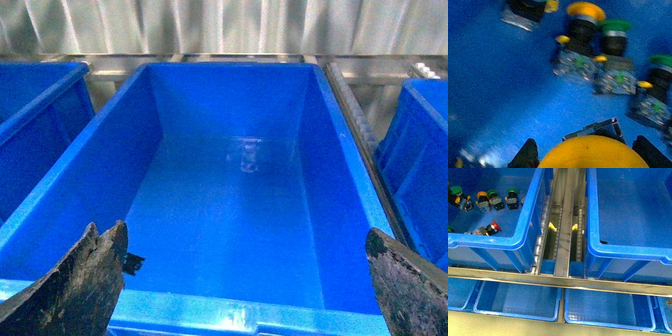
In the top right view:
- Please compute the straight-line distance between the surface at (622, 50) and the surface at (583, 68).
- Around 5.2 centimetres, point to point.
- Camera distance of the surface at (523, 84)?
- 25.3 centimetres.
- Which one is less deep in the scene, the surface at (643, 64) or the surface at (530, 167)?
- The surface at (530, 167) is in front.
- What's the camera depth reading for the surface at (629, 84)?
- It's about 27.1 centimetres away.
